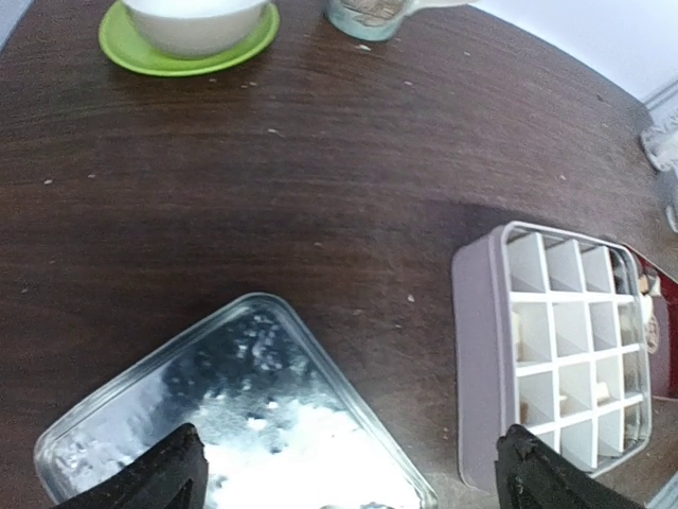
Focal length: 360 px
The white divided box @ (x=580, y=355) doesn't move. Which way, right or left, does the patterned mug @ (x=368, y=20) need to travel in the image to reach it?
1. left
2. right
Answer: 2
The white divided box @ (x=580, y=355) remains still. In the picture, must the patterned mug @ (x=368, y=20) travel down or up to get to it?
1. up
2. down
Answer: 2
Hey, if I nudge the gripper 15cm forward, are the fingertips going to end up short of the white divided box @ (x=580, y=355)?
1. Yes
2. No
Answer: 2
